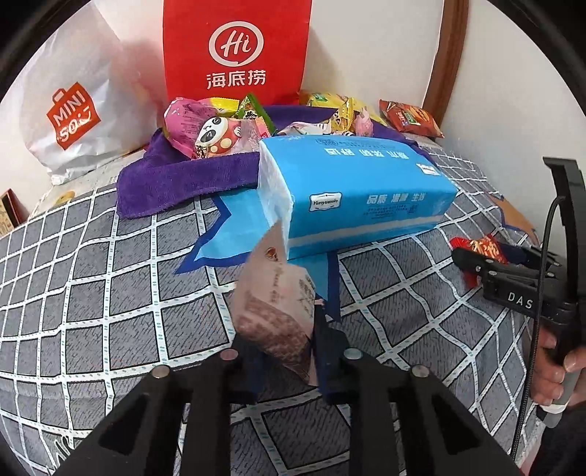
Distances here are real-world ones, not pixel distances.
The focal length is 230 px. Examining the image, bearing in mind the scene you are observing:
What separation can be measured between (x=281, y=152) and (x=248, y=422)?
0.16 metres

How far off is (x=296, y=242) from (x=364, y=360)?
3.31 inches

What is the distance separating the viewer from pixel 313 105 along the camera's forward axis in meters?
0.35

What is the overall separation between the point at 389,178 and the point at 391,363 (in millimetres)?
117

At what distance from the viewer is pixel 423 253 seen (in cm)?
16.8

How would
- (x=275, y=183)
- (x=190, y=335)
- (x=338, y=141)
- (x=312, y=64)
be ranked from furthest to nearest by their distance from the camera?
(x=312, y=64)
(x=338, y=141)
(x=275, y=183)
(x=190, y=335)

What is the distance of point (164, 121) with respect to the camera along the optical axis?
0.677 feet

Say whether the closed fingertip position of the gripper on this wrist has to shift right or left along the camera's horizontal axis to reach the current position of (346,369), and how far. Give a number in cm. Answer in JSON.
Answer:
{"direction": "right", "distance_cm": 2.1}

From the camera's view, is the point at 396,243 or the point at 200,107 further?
the point at 200,107

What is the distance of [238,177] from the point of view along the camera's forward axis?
18.3 cm

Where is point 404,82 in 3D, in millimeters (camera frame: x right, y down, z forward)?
(319, -475, 424)

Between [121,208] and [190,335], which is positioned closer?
[190,335]

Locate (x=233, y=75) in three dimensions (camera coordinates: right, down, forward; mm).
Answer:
(-87, -280, 262)

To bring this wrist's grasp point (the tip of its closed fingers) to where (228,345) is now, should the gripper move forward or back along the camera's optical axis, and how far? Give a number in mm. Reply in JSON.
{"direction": "back", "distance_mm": 19}

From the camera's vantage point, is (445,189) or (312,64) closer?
(445,189)

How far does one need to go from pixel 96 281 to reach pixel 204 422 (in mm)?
148

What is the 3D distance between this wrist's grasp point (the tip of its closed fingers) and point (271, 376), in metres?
0.04

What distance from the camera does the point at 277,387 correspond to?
9.8 cm

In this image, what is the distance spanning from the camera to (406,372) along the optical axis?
0.07 m

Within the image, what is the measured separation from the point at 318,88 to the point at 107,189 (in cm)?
46.3

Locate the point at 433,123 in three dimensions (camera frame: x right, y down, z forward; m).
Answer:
(0.397, -0.362, 0.448)

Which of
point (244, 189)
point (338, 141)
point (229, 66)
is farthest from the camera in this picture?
point (229, 66)

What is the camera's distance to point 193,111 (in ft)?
0.67

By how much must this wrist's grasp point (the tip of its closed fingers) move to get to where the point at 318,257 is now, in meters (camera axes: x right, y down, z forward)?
(0.021, -0.033, 0.026)

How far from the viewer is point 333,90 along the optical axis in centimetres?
41.8

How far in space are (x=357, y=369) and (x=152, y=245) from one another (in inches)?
6.29

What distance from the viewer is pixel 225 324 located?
0.12 meters
